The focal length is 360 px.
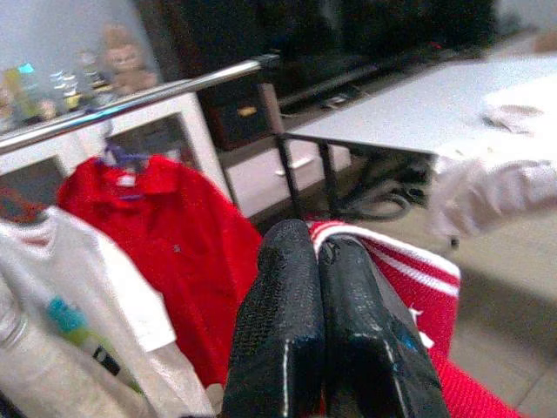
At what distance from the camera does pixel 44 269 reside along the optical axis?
1.780 feet

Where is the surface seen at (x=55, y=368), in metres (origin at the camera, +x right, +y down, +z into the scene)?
(-0.308, 0.218, 0.479)

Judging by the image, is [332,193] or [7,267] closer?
[7,267]

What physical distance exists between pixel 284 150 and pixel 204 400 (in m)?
0.540

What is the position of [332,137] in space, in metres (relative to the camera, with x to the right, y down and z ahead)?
(0.115, -0.161, 0.787)

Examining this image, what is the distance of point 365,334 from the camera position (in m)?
0.056

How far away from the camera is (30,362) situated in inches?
17.96

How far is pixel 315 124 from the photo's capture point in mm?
869

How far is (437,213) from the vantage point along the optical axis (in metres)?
0.583

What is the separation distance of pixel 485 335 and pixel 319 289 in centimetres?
109.5

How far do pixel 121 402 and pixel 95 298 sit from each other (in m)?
0.187

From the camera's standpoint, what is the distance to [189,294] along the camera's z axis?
641mm

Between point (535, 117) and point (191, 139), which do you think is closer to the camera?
point (535, 117)

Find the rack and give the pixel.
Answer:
[131, 99]

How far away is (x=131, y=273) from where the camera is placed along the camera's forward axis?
1.670 ft

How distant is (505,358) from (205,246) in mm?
822

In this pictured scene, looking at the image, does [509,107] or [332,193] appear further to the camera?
[332,193]

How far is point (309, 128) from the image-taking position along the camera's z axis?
2.816ft
